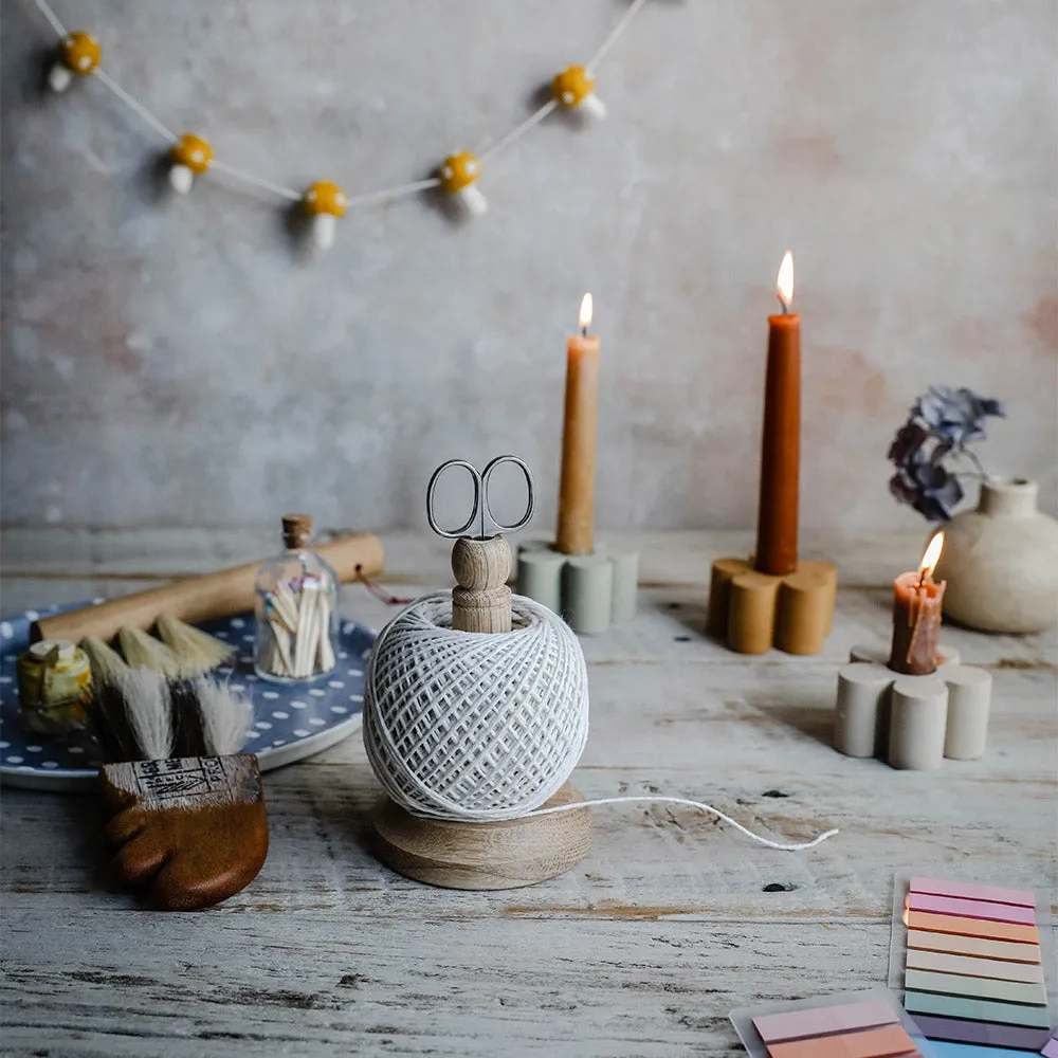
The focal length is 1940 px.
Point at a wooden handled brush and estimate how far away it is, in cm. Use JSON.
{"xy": [171, 791], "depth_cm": 81.1}
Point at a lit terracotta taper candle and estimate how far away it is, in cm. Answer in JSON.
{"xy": [780, 437], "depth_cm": 106.1}
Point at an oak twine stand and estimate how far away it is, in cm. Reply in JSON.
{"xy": [497, 837], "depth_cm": 80.4}
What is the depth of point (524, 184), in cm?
123.2
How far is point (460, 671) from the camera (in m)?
0.780
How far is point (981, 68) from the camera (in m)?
1.218
